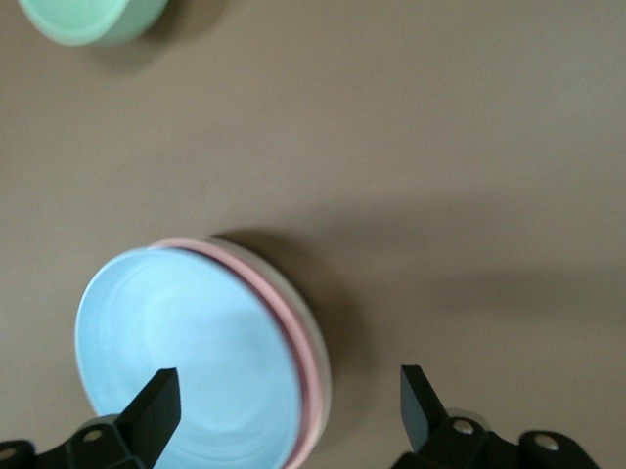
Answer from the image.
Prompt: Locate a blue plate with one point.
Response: (187, 356)

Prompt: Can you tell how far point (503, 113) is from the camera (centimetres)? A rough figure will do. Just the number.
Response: 21

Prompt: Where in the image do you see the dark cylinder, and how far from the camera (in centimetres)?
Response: can't see any dark cylinder

